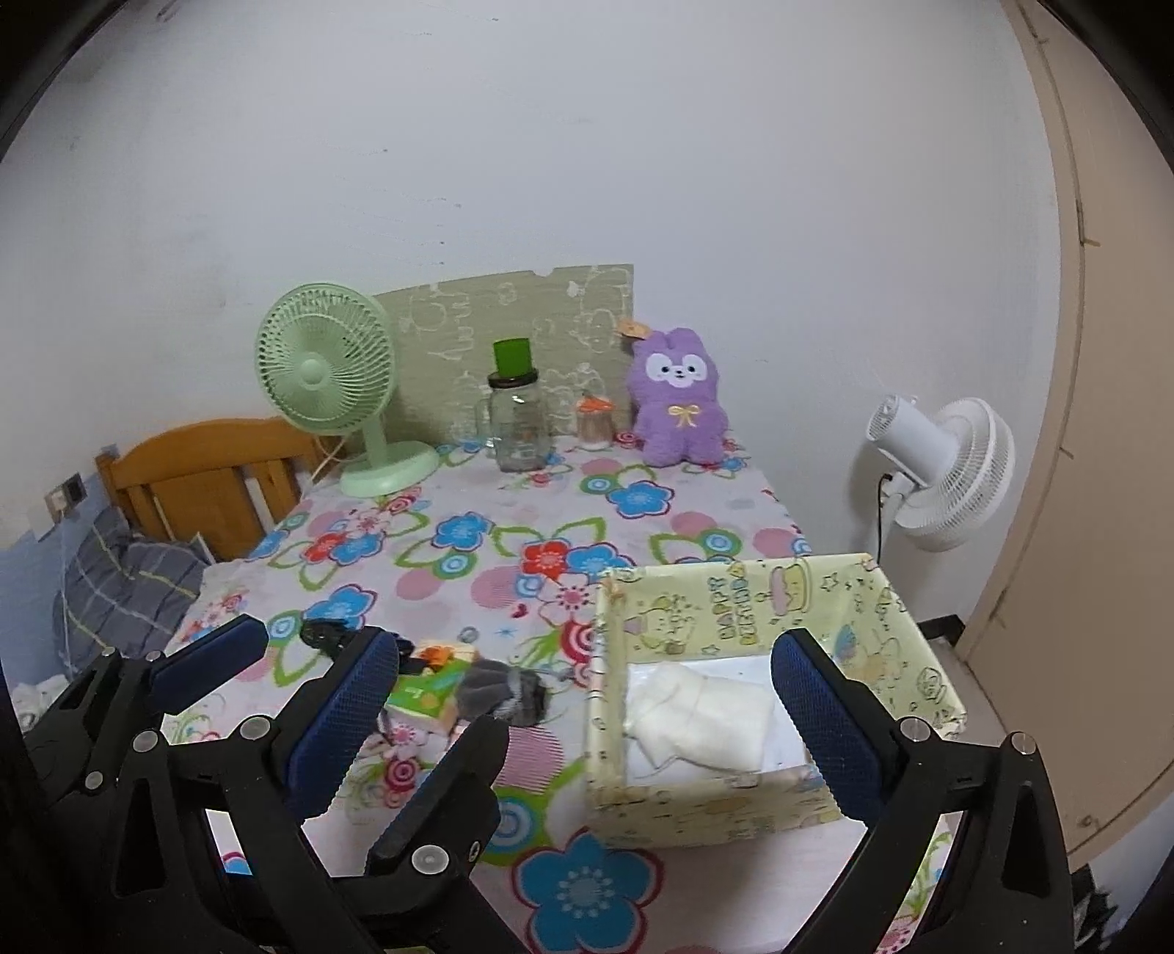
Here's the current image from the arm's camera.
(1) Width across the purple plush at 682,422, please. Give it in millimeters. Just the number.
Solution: 118
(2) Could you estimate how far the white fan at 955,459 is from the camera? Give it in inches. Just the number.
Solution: 21.8
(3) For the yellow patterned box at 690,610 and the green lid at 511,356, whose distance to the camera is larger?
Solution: green lid
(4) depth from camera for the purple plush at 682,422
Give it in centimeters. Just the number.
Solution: 60.9
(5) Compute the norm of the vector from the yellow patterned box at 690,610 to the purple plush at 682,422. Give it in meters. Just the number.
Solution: 0.373
